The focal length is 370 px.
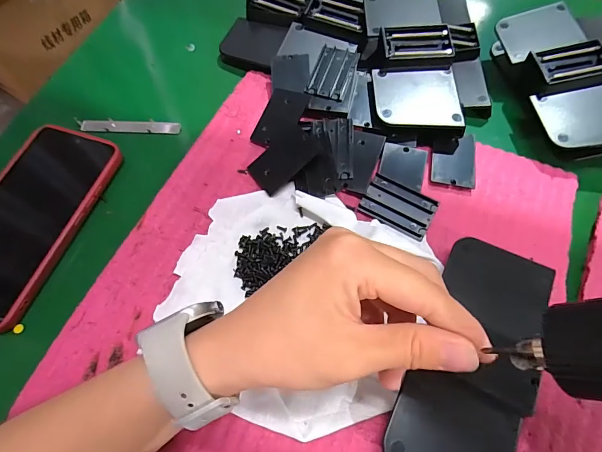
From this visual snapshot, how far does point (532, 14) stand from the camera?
0.36 m

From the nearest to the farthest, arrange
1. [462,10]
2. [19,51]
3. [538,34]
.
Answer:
[538,34] → [462,10] → [19,51]

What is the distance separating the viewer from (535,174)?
319 mm

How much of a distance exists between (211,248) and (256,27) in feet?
0.86

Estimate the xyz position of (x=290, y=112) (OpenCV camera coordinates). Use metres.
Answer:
(-0.009, -0.098, 0.321)

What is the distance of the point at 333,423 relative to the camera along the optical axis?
228 millimetres

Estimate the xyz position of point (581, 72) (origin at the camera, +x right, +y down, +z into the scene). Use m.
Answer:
(0.245, -0.134, 0.326)

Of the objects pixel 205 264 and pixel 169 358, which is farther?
pixel 205 264

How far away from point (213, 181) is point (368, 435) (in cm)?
21.5

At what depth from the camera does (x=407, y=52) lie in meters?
0.33

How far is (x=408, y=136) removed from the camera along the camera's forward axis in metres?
0.31

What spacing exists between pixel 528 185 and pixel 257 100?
0.818 feet

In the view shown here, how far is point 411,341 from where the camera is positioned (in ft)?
0.54

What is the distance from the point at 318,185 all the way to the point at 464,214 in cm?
11.9

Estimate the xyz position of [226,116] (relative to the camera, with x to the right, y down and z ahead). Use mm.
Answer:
(-67, -99, 338)

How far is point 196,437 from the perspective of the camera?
0.745ft

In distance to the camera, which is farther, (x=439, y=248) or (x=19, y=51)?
(x=19, y=51)

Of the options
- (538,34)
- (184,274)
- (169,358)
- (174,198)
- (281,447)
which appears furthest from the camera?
(538,34)

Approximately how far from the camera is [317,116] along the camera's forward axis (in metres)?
0.32

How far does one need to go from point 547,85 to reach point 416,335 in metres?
0.28

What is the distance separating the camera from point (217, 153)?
0.32 m

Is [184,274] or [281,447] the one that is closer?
[281,447]

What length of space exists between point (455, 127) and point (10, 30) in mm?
1353
